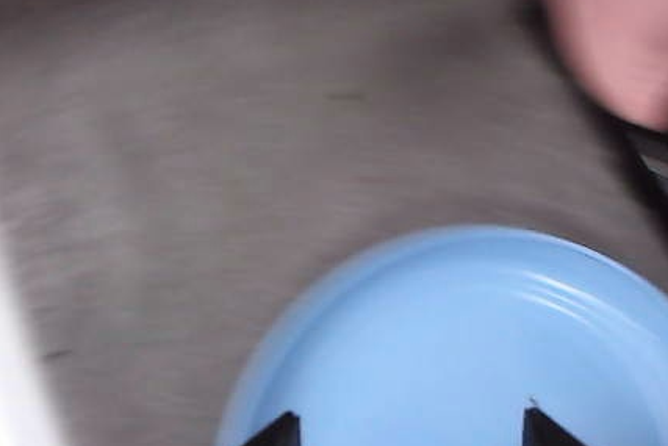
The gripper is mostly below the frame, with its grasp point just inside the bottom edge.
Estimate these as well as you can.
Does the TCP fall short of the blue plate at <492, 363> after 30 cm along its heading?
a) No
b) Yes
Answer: a
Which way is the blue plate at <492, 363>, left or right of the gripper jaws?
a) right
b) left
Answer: a
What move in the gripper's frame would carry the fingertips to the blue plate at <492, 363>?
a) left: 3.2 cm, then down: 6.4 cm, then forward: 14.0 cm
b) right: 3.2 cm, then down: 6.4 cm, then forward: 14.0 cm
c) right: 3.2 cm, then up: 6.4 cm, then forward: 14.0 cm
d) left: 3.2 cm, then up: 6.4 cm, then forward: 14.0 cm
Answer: b
